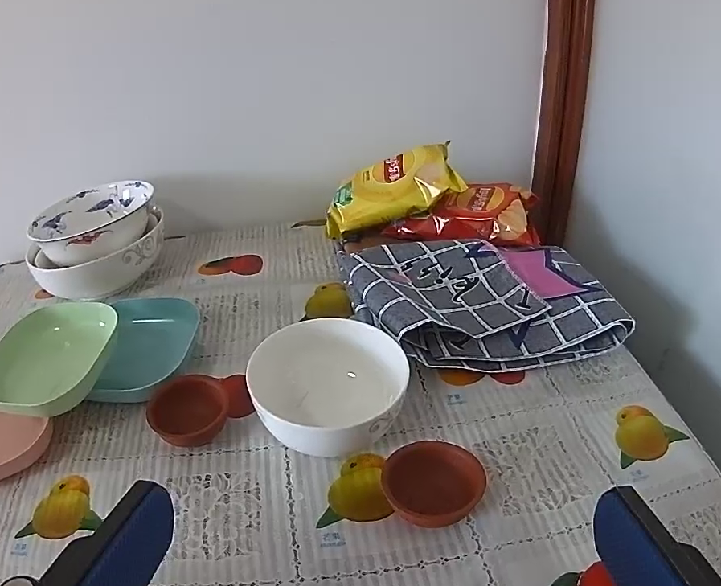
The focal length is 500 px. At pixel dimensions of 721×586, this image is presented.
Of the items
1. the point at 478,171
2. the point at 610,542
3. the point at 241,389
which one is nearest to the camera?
the point at 610,542

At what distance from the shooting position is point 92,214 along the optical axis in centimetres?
62.9

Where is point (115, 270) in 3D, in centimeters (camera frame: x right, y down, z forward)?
(-28.4, -3.2, 52.6)

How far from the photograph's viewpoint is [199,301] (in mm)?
545

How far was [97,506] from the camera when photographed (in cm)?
31.8

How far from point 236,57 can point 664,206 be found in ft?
1.950

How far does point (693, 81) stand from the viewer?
0.448 metres

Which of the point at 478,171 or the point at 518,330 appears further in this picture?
the point at 478,171

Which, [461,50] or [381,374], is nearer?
[381,374]

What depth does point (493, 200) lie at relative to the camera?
61.2 cm

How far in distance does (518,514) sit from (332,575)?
5.41 inches

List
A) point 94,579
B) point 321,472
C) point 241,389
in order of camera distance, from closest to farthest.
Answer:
1. point 94,579
2. point 321,472
3. point 241,389

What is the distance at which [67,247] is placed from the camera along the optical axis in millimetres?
503

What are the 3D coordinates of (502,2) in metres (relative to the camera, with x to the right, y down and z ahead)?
(0.203, -0.439, 0.628)

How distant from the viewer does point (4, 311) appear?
0.545 meters

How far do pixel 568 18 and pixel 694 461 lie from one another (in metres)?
0.622

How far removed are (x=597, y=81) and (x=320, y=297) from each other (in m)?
0.511

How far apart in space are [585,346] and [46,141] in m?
0.753

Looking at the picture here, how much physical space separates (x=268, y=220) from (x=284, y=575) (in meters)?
0.551

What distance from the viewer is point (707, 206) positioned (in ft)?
1.519

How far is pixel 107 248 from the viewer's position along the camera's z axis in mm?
530

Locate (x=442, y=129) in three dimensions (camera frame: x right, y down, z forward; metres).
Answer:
(0.122, -0.250, 0.722)

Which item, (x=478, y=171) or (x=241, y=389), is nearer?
(x=241, y=389)
